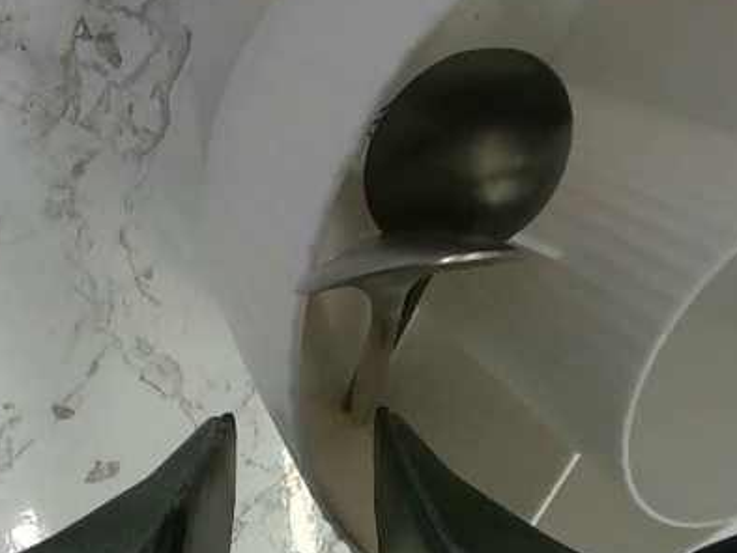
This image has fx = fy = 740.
<question>Distance of the point at (75, 105) from camera < 300 mm? (Y/N)</question>
<answer>Y</answer>
<question>the point at (40, 449) or the point at (556, 221) nearer to camera
Answer in a sentence.</question>
<answer>That would be the point at (556, 221).</answer>
<question>Give me the depth of the point at (563, 256). Tell me briefly.</question>
<answer>Somewhere near 122 mm.</answer>
<question>What is the distance between the camera and the point at (6, 36)? Tell me briefly.</question>
<answer>160 mm or so.</answer>
<question>Looking at this photo, is the point at (72, 47) farther from the camera than the point at (483, 142)? (Y/N)</question>
<answer>Y</answer>
